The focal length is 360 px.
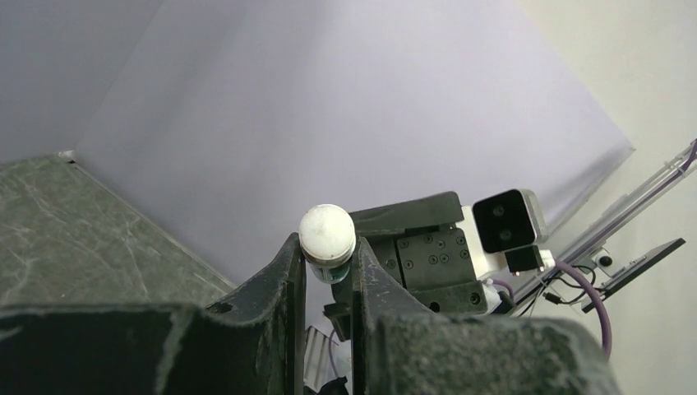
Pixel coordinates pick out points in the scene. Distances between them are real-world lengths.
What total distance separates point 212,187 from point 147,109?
0.22 m

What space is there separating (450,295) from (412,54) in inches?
25.16

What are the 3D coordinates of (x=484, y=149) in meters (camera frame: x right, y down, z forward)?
(0.314, -0.115, 0.812)

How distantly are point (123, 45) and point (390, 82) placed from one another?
554mm

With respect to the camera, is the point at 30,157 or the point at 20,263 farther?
the point at 30,157

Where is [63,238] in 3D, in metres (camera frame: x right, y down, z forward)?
(-0.507, 0.069, 0.627)

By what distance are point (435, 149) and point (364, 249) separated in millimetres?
728

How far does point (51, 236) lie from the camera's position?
0.61m

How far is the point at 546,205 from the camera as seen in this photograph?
85.3cm

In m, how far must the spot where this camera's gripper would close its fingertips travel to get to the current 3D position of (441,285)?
0.11

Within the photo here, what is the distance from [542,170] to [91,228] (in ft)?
3.20

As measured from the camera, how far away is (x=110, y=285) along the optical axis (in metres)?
0.62

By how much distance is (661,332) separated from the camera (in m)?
1.11

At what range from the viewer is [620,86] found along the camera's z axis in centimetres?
82.3

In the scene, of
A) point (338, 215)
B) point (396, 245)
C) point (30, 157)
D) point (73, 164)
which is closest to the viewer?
point (338, 215)

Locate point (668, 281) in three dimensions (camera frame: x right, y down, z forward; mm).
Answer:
(948, 240, 1036)

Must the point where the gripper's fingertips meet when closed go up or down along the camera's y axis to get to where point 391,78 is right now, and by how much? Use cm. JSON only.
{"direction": "up", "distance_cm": 27.6}

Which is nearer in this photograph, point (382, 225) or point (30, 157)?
point (382, 225)

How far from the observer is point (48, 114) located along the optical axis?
26.63 inches

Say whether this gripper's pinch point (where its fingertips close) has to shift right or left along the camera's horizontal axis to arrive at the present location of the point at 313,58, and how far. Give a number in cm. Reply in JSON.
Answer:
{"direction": "left", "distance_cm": 6.5}

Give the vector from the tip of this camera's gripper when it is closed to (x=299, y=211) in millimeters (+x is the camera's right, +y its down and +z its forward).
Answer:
(-108, 9, 698)

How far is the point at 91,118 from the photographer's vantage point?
79.5cm

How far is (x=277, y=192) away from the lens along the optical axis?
0.83 metres

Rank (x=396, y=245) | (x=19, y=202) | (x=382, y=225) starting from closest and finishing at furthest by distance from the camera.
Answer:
(x=382, y=225), (x=396, y=245), (x=19, y=202)

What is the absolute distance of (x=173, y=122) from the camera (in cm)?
79.4

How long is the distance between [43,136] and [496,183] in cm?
97.9

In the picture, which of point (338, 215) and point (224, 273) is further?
point (224, 273)
